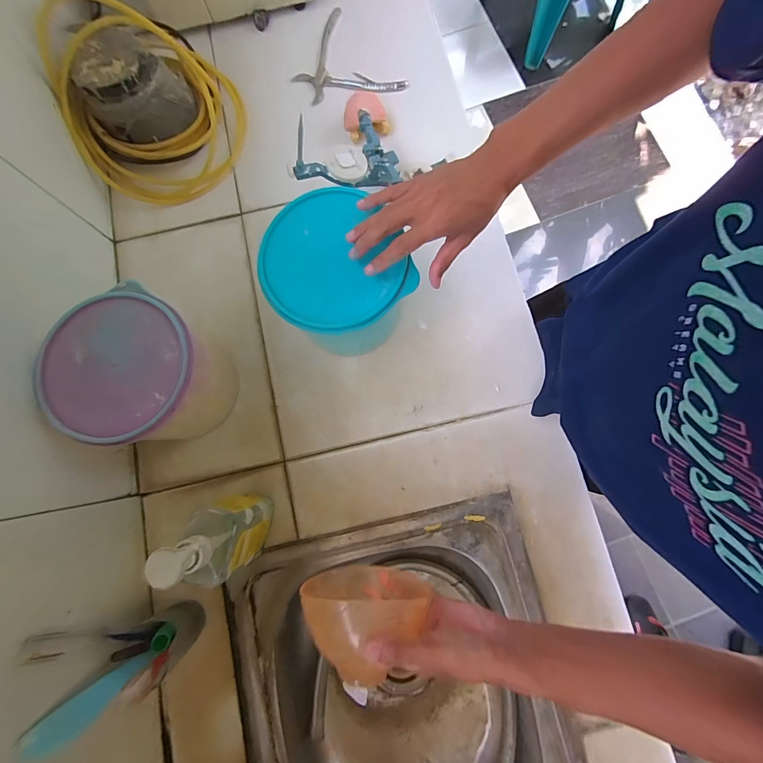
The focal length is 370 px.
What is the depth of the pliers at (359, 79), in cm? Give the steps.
Edges: (332, 11), (404, 91)
Real span parallel to the image plane ≈ 18.3 cm
Apparent span = √((404 - 332)² + (91 - 11)²) = 108 px
Depth = focal length × real span / apparent span = 370 × 18.3 / 108 = 62.7 cm
